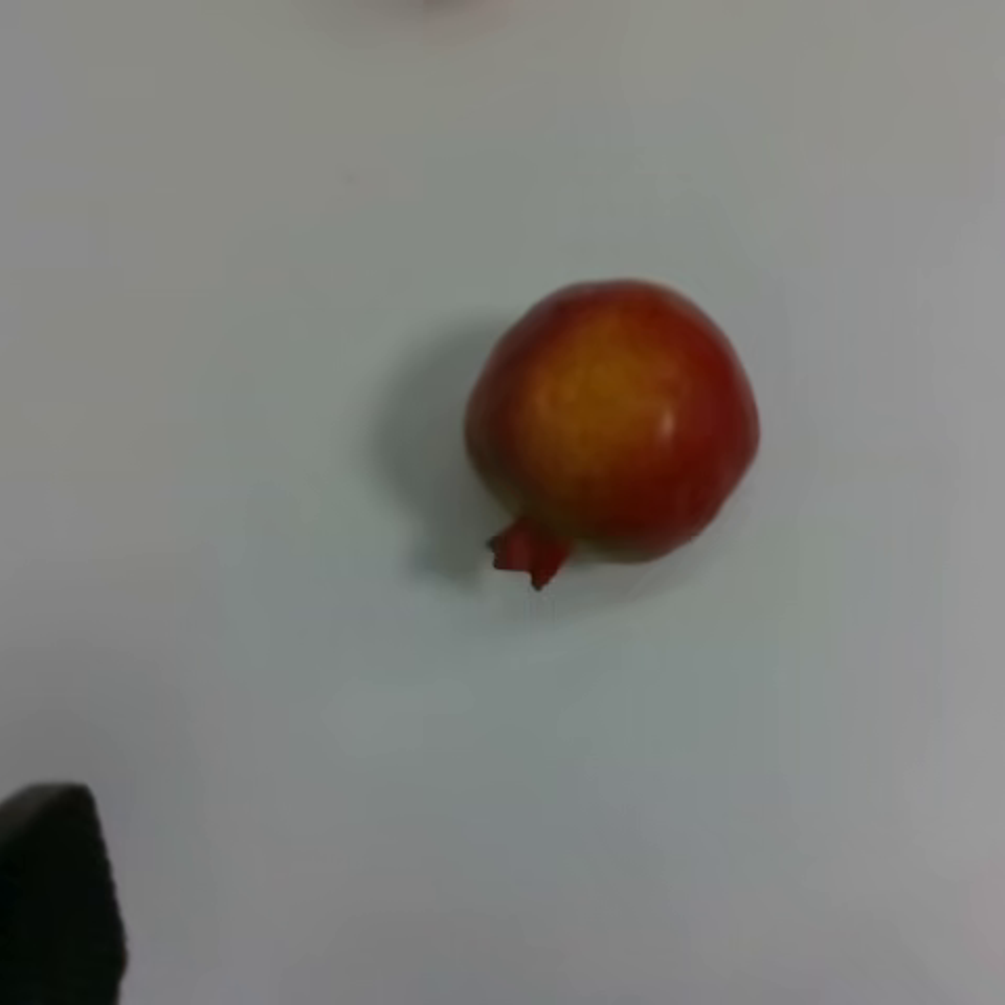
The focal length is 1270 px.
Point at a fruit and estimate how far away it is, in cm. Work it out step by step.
Pixel: (610, 423)
Endpoints: (471, 458), (749, 386)
Size in pixels = sqrt((749 - 471)**2 + (458 - 386)**2) = 287 px
Actual size ~ 7.6 cm
Depth = focal length * actual size / size in pixels = 1270 * 7.6 / 287 = 33.6 cm
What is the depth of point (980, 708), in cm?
36.0
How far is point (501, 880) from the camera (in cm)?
35.1
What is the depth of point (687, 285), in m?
0.396
